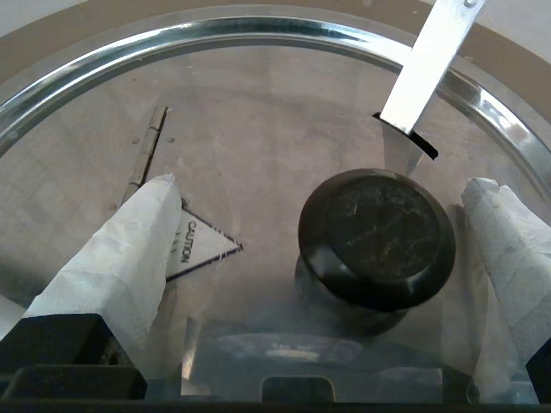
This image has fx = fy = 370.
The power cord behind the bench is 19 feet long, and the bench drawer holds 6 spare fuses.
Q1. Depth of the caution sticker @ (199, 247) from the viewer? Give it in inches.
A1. Somewhere near 4.9in.

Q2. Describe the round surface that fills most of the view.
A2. A clear cover with a shiny metal rim

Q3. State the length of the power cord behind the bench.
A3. 19 feet

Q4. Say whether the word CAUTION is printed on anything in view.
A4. Yes, the word CAUTION is printed in view.

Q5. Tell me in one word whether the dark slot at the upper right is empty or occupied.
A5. Occupied

